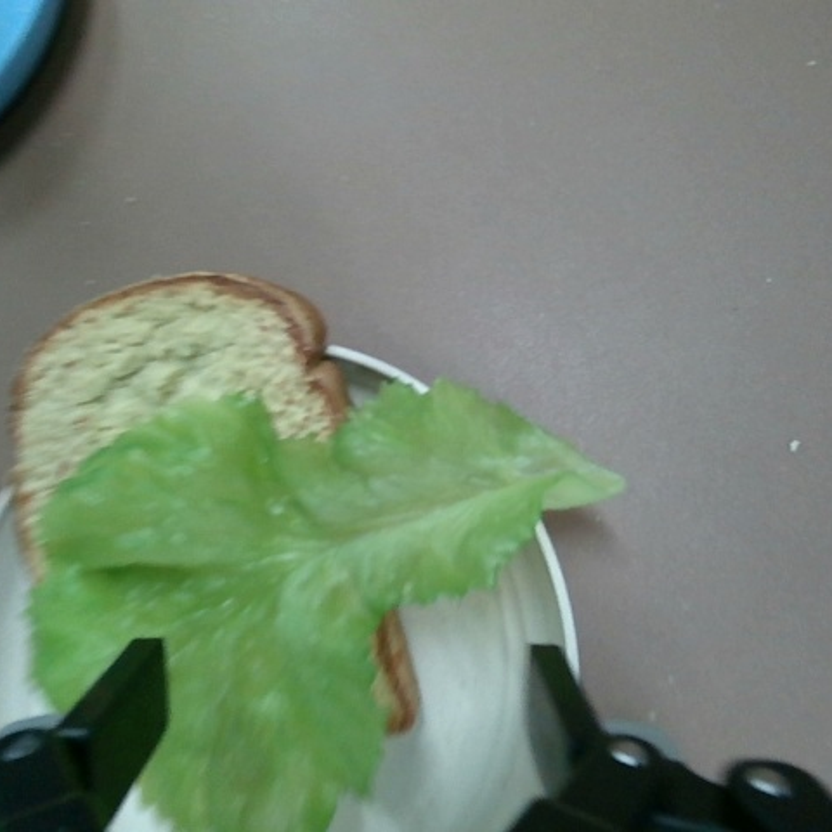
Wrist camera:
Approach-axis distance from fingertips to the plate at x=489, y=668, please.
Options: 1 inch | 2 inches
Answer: 1 inch
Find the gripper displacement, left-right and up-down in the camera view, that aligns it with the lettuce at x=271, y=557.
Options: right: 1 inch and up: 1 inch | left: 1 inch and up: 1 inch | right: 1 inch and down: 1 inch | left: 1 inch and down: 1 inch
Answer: left: 1 inch and up: 1 inch
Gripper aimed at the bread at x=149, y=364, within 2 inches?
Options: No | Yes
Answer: No
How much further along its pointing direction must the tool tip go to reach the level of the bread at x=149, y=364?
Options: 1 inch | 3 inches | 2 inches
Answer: 2 inches
